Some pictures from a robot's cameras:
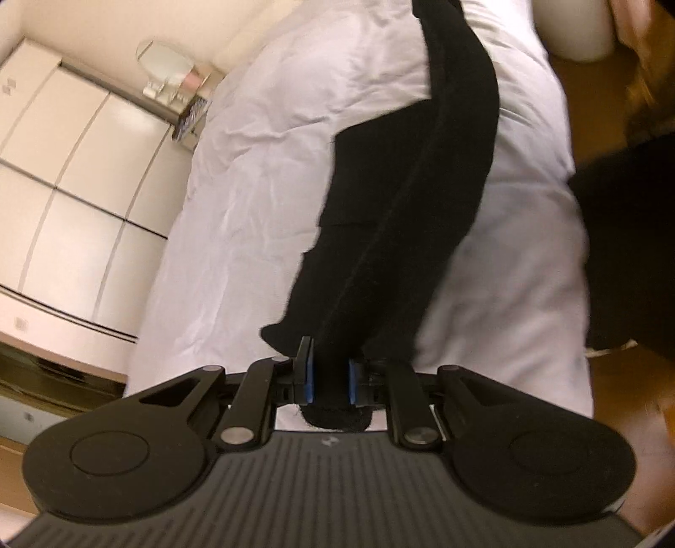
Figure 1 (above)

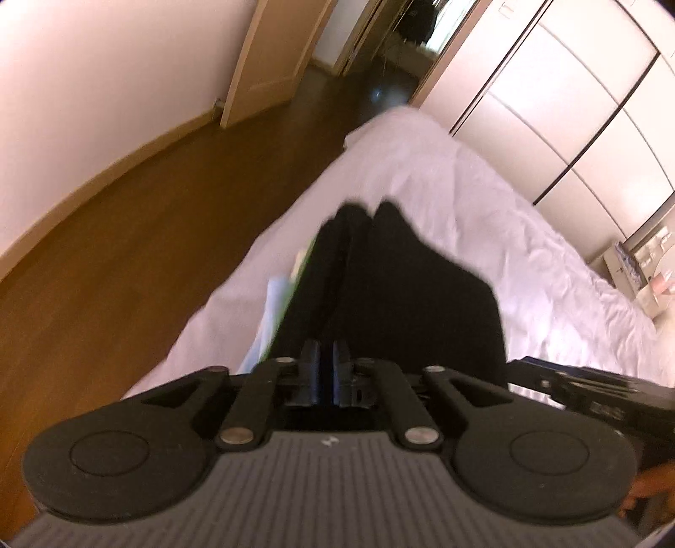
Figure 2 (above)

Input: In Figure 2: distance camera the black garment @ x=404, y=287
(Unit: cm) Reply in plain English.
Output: The camera sees the black garment @ x=404, y=287 at a depth of 24.1 cm.
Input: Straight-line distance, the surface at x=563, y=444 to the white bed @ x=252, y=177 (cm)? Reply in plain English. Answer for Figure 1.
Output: The surface at x=563, y=444 and the white bed @ x=252, y=177 sit about 86.2 cm from each other.
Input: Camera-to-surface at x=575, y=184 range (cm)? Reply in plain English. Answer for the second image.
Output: The camera is separated from the surface at x=575, y=184 by 160.2 cm.
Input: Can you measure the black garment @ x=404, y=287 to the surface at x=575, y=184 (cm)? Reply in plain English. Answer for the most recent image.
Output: The estimated distance from the surface at x=575, y=184 to the black garment @ x=404, y=287 is 219.3 cm.
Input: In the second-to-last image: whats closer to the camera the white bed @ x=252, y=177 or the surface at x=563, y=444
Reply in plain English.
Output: For the white bed @ x=252, y=177 versus the surface at x=563, y=444, closer to the camera is the surface at x=563, y=444.
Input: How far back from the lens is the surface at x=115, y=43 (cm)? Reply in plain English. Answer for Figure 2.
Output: Seen from the camera, the surface at x=115, y=43 lies at a depth of 58.2 cm.
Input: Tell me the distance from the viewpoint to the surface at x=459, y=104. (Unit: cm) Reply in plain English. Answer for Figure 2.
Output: The camera sees the surface at x=459, y=104 at a depth of 161.9 cm.
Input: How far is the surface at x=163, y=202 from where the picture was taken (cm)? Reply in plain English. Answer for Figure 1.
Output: The surface at x=163, y=202 appears at a camera distance of 204.2 cm.
